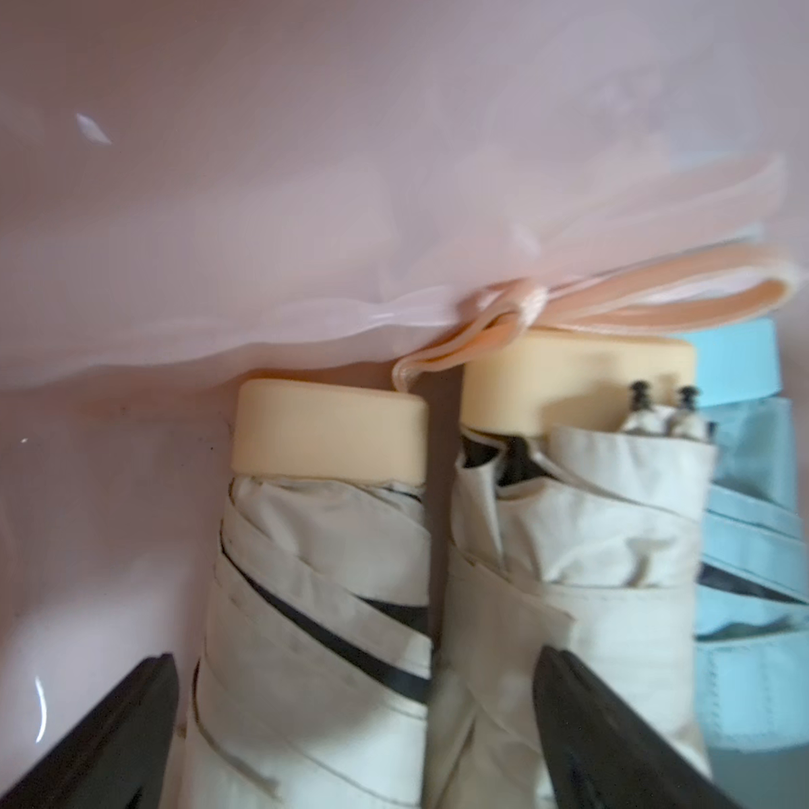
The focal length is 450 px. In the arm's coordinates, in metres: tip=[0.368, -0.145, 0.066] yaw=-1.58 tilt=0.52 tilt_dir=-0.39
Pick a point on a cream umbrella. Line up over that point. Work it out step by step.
Cream umbrella: pixel (325, 580)
Going straight down, the gripper lands at: (349, 650)
Gap right in the picture ≈ -0.004 m
Gap up in the picture ≈ 0.014 m
Picture right, in the arm's axes = (cos(yaw), sin(yaw)) = (cos(-1.58), sin(-1.58)) = (-0.009, -1.000)
Picture up, in the arm's axes = (-sin(yaw), cos(yaw)) = (1.000, -0.009)
Move = gap right × picture right + gap up × picture up = -0.004 × (-0.009, -1.000) + 0.014 × (1.000, -0.009) = (0.014, 0.004) m
Target = tip + move = (0.368, -0.145) + (0.014, 0.004) = (0.382, -0.141) m
Distance to move = √(0.014² + 0.004²) = 0.015 m
Lined up to begin with (within 0.02 m)? 0.015 < 0.02, so yes
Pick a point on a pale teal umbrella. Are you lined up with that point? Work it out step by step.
Pale teal umbrella: pixel (750, 594)
Going straight down, the gripper lands at: (349, 650)
Gap right in the picture ≈ 0.118 m
Gap up in the picture ≈ 0.002 m
Picture right, in the arm's axes = (cos(yaw), sin(yaw)) = (cos(-1.58), sin(-1.58)) = (-0.009, -1.000)
Picture up, in the arm's axes = (-sin(yaw), cos(yaw)) = (1.000, -0.009)
Move = gap right × picture right + gap up × picture up = 0.118 × (-0.009, -1.000) + 0.002 × (1.000, -0.009) = (0.001, -0.118) m
Target = tip + move = (0.368, -0.145) + (0.001, -0.118) = (0.369, -0.263) m
Distance to move = √(0.001² + (-0.118)²) = 0.118 m
Lined up (within 0.02 m)? 0.118 ≥ 0.02, so no
